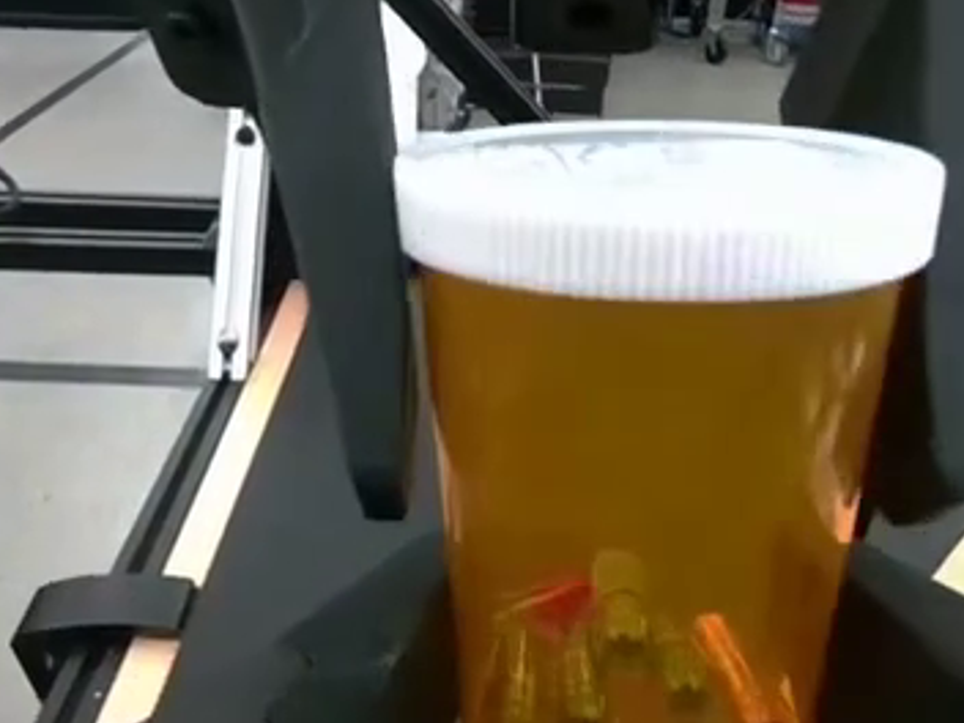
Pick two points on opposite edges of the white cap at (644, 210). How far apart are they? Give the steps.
Real span ≈ 4.2 cm
Edge pixels: (398, 210), (937, 210)
Span in the image = 937 - 398 = 539 px
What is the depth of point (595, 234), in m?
0.061
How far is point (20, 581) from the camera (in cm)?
149.6
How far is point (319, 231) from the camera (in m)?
0.076
